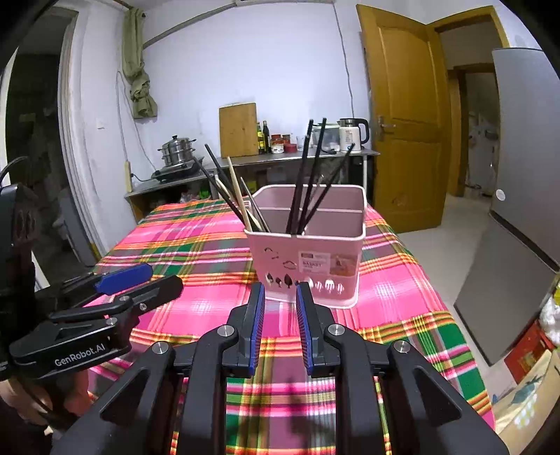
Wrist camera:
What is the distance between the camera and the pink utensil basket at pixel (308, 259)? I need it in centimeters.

roughly 25.3 cm

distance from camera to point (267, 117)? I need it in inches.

roughly 60.8 in

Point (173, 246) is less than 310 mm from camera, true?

no

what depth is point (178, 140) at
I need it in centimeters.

roughly 132.4 cm

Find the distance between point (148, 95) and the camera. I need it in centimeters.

roughly 132.5 cm

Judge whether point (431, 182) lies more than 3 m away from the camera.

no

